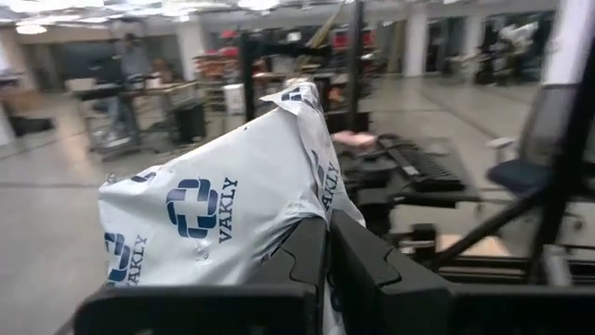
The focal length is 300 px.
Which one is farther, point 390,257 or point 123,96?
point 123,96

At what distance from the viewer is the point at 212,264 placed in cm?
10.7

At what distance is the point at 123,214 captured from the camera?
117 mm

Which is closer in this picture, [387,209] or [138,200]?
[138,200]

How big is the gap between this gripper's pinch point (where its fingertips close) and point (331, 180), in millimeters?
16

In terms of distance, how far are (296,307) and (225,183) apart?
0.266 ft

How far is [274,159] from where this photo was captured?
11.0 centimetres

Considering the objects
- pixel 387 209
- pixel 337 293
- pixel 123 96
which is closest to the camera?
pixel 337 293

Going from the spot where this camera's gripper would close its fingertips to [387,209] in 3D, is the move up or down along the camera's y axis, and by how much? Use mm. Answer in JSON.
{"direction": "down", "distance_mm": 55}

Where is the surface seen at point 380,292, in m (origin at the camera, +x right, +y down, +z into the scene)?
(0.015, 0.023, 0.057)

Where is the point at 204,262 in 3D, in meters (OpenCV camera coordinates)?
(-0.035, 0.033, 0.108)

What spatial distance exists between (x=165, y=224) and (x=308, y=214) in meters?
0.056

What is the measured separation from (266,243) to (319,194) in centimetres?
2.5

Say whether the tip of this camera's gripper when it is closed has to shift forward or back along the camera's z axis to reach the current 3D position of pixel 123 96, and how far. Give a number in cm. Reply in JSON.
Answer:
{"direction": "forward", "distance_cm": 332.6}

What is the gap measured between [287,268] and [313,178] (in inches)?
1.94

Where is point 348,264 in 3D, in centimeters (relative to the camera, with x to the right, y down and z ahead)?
(1.2, 2.4, 7.8)

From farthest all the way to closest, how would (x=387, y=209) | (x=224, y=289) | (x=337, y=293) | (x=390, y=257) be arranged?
(x=387, y=209)
(x=337, y=293)
(x=390, y=257)
(x=224, y=289)

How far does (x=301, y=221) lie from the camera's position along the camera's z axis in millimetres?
94

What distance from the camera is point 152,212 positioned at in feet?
0.376

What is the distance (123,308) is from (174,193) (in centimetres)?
8.2

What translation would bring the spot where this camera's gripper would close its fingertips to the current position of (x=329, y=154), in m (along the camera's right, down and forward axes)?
(0.001, -0.025, 0.004)

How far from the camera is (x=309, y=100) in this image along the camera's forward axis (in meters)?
0.114

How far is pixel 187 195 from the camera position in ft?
0.366

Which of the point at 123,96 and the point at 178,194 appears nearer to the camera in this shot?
the point at 178,194

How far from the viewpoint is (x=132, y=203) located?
0.116 meters

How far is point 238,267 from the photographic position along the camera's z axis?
10.5 centimetres

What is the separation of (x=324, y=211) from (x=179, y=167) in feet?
0.188
